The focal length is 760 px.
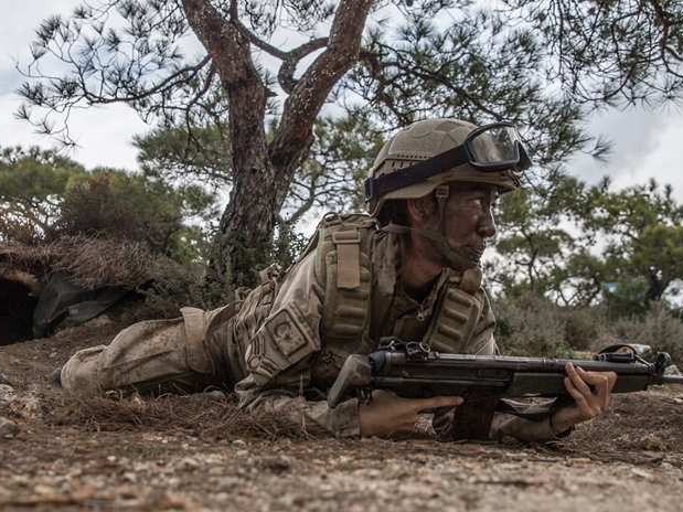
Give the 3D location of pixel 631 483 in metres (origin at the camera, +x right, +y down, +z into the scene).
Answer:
(0.75, 0.59, 2.01)

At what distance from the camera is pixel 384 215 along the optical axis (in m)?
3.34

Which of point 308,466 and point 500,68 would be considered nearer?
point 308,466

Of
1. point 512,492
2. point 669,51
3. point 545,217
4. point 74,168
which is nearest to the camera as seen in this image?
point 512,492

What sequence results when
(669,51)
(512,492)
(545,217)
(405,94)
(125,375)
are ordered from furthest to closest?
(545,217) > (405,94) > (669,51) > (125,375) > (512,492)

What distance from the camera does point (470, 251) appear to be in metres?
3.12

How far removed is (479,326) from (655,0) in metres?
3.99

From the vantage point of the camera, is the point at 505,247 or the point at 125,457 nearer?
the point at 125,457

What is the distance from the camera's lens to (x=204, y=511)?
1.47 m

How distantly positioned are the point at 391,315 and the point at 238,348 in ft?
2.75

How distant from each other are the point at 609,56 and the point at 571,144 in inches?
32.0

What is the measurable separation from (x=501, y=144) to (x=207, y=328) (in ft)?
5.49

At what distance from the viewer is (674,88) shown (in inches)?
250

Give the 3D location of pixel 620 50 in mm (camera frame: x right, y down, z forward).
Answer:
(2352, -1741, 6558)

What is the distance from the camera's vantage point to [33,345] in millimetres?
6531

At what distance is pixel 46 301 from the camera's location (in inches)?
271

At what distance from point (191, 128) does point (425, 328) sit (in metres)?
5.73

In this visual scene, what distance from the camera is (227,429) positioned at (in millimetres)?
2636

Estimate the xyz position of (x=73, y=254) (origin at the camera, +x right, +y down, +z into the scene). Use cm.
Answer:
(-248, -1, 689)

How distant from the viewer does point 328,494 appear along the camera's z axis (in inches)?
66.3

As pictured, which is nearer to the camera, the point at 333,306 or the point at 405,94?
the point at 333,306

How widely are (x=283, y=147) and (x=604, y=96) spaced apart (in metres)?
2.85

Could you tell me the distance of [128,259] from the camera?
22.7 ft
